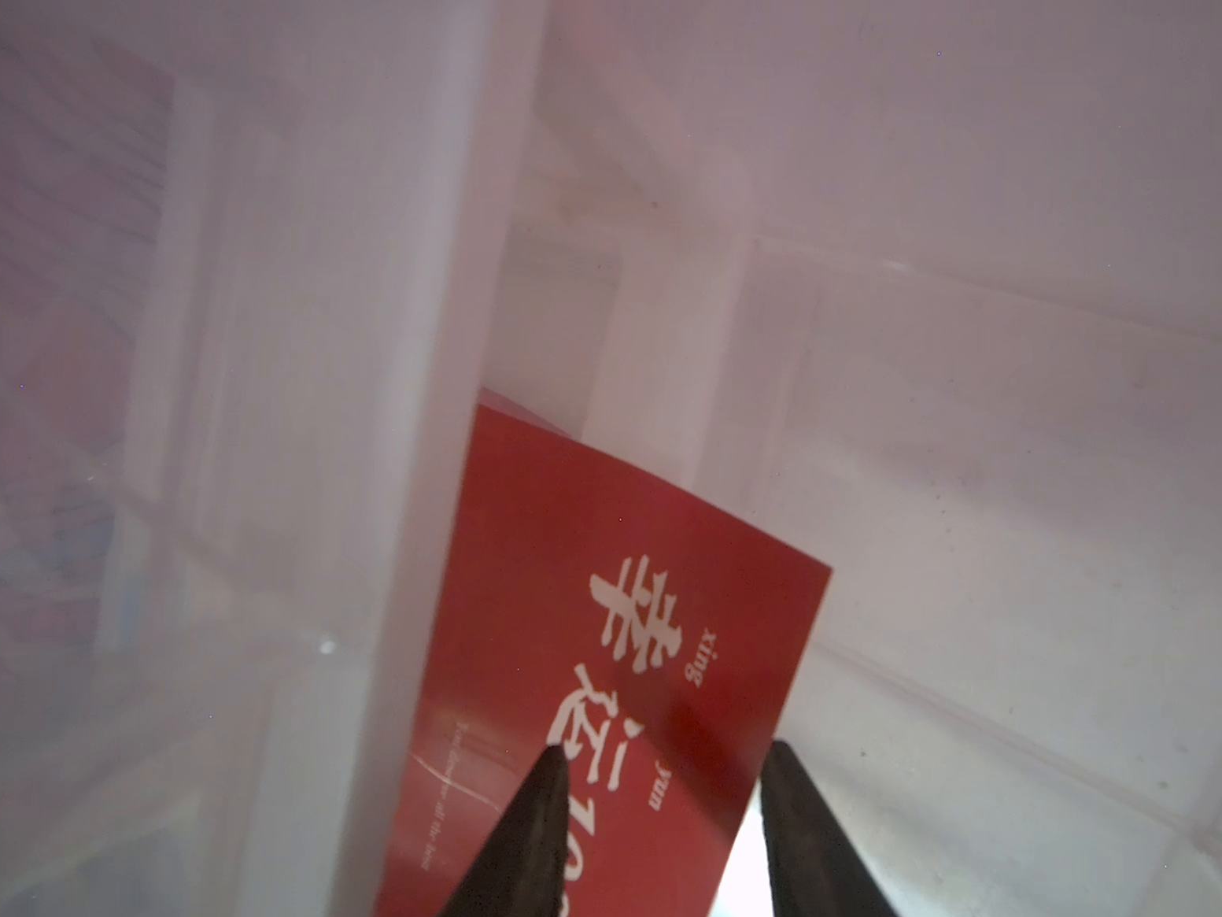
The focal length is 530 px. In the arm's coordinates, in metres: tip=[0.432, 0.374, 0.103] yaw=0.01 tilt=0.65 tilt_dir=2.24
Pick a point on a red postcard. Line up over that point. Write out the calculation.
Red postcard: at (628, 615)
Where the gripper would land: (693, 749)
Offset right in the picture ≈ -0.015 m
Offset up in the picture ≈ 0.023 m
Picture right, in the arm's axes = (cos(yaw), sin(yaw)) = (cos(0.01), sin(0.01)) = (1.000, 0.010)
Picture up, in the arm's axes = (-sin(yaw), cos(yaw)) = (-0.010, 1.000)
Move = offset right × picture right + offset up × picture up = -0.015 × (1.000, 0.010) + 0.023 × (-0.010, 1.000) = (-0.015, 0.023) m
Target = tip + move = (0.432, 0.374) + (-0.015, 0.023) = (0.417, 0.397) m
Distance to move = √((-0.015)² + 0.023²) = 0.027 m
Lined up already (within 0.02 m)? 0.027 ≥ 0.02, so no
